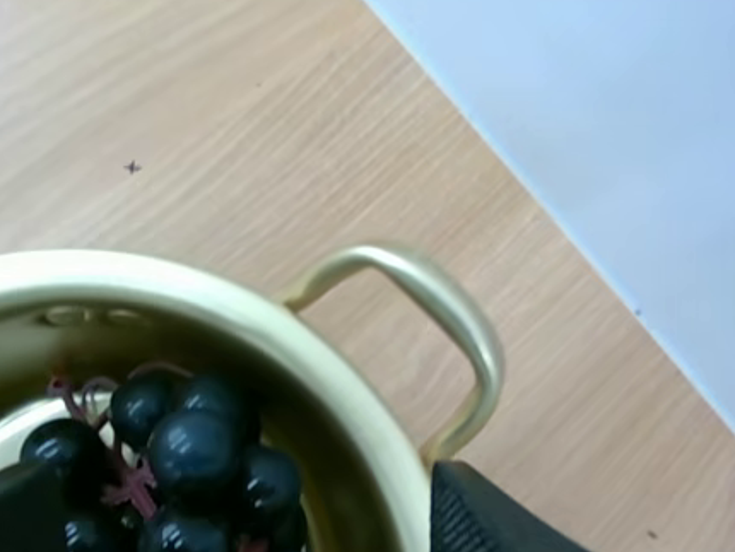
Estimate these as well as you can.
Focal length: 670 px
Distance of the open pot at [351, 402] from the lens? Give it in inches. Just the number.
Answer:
5.5
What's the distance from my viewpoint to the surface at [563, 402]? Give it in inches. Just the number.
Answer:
9.3
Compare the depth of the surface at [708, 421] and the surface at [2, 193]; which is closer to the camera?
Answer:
surface at [2, 193]
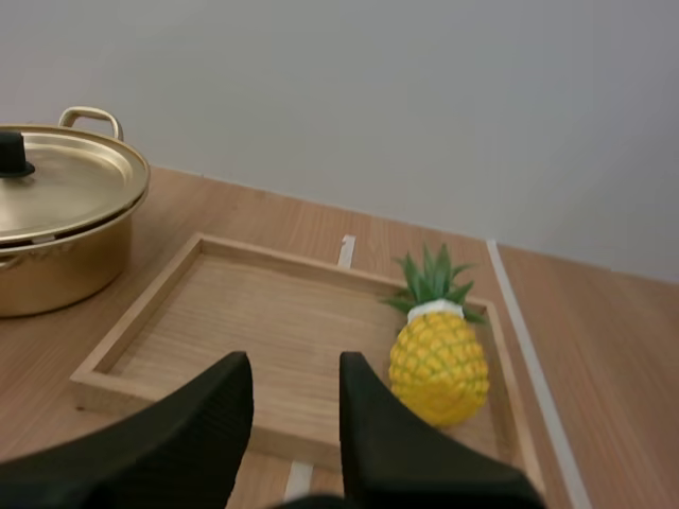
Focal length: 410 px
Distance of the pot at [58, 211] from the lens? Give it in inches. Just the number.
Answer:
10.0
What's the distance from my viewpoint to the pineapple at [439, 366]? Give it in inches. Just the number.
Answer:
8.9
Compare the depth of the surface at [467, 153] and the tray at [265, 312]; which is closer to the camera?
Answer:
tray at [265, 312]
